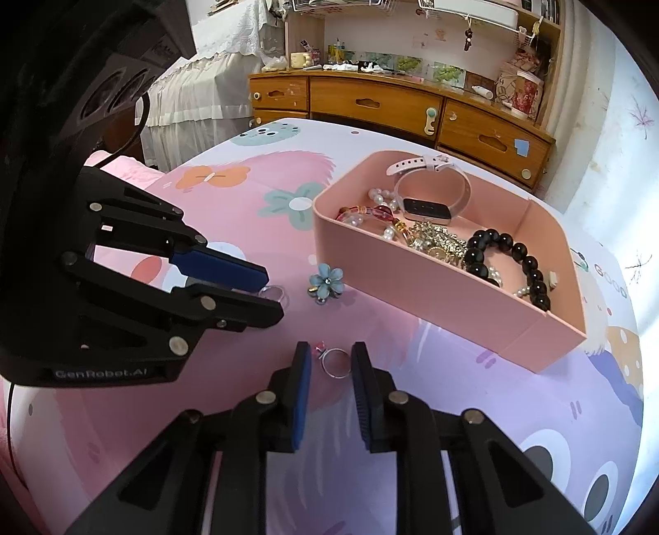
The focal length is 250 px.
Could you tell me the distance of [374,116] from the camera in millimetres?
702

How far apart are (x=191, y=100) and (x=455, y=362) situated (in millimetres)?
1541

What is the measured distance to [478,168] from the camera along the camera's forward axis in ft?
0.99

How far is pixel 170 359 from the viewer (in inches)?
2.58

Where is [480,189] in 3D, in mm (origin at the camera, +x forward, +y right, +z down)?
(182, 130, -82)

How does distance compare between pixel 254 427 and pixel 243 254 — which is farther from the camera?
pixel 243 254

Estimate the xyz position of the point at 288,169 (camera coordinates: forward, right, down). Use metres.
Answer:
(0.266, -0.048, -0.131)

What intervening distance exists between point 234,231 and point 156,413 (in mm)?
150

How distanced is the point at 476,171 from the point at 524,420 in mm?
323

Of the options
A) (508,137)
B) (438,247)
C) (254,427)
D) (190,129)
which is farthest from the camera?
(190,129)

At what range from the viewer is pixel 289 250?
0.18 meters

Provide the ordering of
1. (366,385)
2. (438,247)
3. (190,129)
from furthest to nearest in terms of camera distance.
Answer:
1. (190,129)
2. (438,247)
3. (366,385)

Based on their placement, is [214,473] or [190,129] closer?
[214,473]

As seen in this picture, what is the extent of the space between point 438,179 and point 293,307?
0.547 feet

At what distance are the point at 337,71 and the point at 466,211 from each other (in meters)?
0.79

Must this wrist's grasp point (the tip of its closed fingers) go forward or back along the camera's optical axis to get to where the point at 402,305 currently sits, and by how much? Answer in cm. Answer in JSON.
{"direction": "forward", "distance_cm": 1.9}

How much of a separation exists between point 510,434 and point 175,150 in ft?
6.20

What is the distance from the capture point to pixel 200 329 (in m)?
0.09

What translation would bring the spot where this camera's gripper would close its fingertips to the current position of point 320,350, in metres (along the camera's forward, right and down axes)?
(0.005, -0.007, 0.000)

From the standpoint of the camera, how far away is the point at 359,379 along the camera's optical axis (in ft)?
0.31

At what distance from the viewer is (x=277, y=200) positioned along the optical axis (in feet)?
0.73

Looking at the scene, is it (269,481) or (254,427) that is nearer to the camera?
(254,427)

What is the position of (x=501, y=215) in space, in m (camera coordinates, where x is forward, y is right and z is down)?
(0.185, 0.156, -0.062)

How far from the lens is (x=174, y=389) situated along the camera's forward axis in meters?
0.12

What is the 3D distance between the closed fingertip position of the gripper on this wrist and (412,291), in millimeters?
55

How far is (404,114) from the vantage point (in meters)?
0.64

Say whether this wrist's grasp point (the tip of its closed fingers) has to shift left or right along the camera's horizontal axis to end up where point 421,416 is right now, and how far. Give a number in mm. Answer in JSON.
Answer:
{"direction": "right", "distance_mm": 27}
